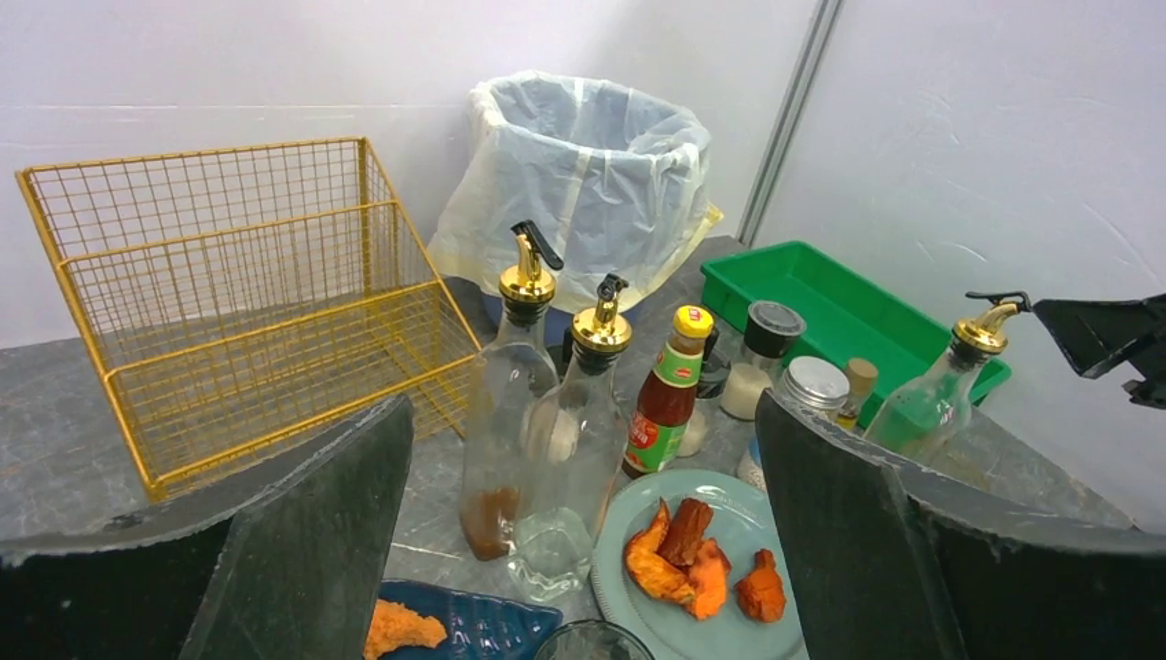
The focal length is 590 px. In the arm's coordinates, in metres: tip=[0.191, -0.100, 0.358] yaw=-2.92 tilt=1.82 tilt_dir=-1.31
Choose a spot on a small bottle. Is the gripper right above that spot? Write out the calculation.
Small bottle: pixel (666, 399)
Spot straight below the gripper: below the picture
Gap right in the picture ≈ 0.108 m
Gap up in the picture ≈ 0.288 m
Picture right, in the arm's axes = (cos(yaw), sin(yaw)) = (cos(-2.92), sin(-2.92)) = (-0.976, -0.220)
Picture up, in the arm's axes = (-sin(yaw), cos(yaw)) = (0.220, -0.976)
Move = gap right · picture right + gap up · picture up = 0.108 · (-0.976, -0.220) + 0.288 · (0.220, -0.976) = (-0.042, -0.305) m
New position = tip + move = (0.191, -0.100) + (-0.042, -0.305) = (0.149, -0.405) m
Length of the move = √((-0.042)² + (-0.305)²) = 0.308 m
Lined up (within 0.02 m)? 0.308 ≥ 0.02, so no
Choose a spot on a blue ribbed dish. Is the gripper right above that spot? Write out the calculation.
Blue ribbed dish: pixel (499, 629)
Spot straight below the gripper: below the picture
Gap right in the picture ≈ -0.014 m
Gap up in the picture ≈ 0.112 m
Picture right, in the arm's axes = (cos(yaw), sin(yaw)) = (cos(-2.92), sin(-2.92)) = (-0.976, -0.220)
Picture up, in the arm's axes = (-sin(yaw), cos(yaw)) = (0.220, -0.976)
Move = gap right · picture right + gap up · picture up = -0.014 · (-0.976, -0.220) + 0.112 · (0.220, -0.976) = (0.038, -0.106) m
New position = tip + move = (0.191, -0.100) + (0.038, -0.106) = (0.229, -0.206) m
Length of the move = √(0.038² + (-0.106)²) = 0.113 m
Lined up (within 0.02 m)? 0.113 ≥ 0.02, so no
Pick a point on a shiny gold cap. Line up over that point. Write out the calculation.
Shiny gold cap: pixel (601, 329)
Spot straight below the gripper: below the picture
Gap right in the picture ≈ 0.022 m
Gap up in the picture ≈ 0.165 m
Picture right, in the arm's axes = (cos(yaw), sin(yaw)) = (cos(-2.92), sin(-2.92)) = (-0.976, -0.220)
Picture up, in the arm's axes = (-sin(yaw), cos(yaw)) = (0.220, -0.976)
Move = gap right · picture right + gap up · picture up = 0.022 · (-0.976, -0.220) + 0.165 · (0.220, -0.976) = (0.015, -0.166) m
New position = tip + move = (0.191, -0.100) + (0.015, -0.166) = (0.206, -0.266) m
Length of the move = √(0.015² + (-0.166)²) = 0.167 m
Lined up before moving (within 0.02 m)? 0.167 ≥ 0.02, so no
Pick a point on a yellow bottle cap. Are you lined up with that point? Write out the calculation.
Yellow bottle cap: pixel (693, 319)
Spot straight below the gripper: below the picture
Gap right in the picture ≈ 0.114 m
Gap up in the picture ≈ 0.300 m
Picture right, in the arm's axes = (cos(yaw), sin(yaw)) = (cos(-2.92), sin(-2.92)) = (-0.976, -0.220)
Picture up, in the arm's axes = (-sin(yaw), cos(yaw)) = (0.220, -0.976)
Move = gap right · picture right + gap up · picture up = 0.114 · (-0.976, -0.220) + 0.300 · (0.220, -0.976) = (-0.045, -0.318) m
New position = tip + move = (0.191, -0.100) + (-0.045, -0.318) = (0.146, -0.418) m
Length of the move = √((-0.045)² + (-0.318)²) = 0.321 m
Lined up (within 0.02 m)? 0.321 ≥ 0.02, so no
